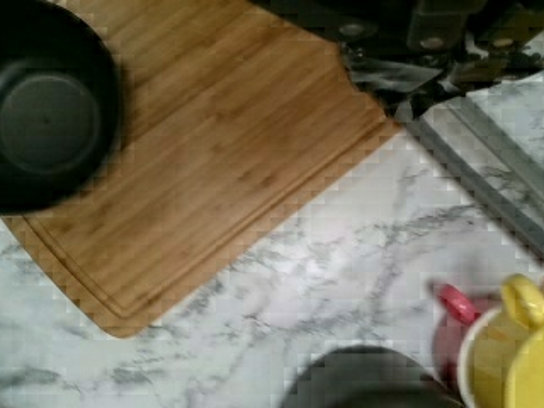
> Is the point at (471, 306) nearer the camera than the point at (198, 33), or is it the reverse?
The point at (471, 306).
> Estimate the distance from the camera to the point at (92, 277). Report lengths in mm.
472 millimetres.
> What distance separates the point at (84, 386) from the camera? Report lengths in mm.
484 millimetres.
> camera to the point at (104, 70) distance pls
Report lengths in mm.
444 millimetres.
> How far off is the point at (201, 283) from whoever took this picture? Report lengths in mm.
472 millimetres.
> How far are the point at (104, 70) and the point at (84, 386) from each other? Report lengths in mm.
277 millimetres.
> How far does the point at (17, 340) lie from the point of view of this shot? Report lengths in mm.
488 millimetres.
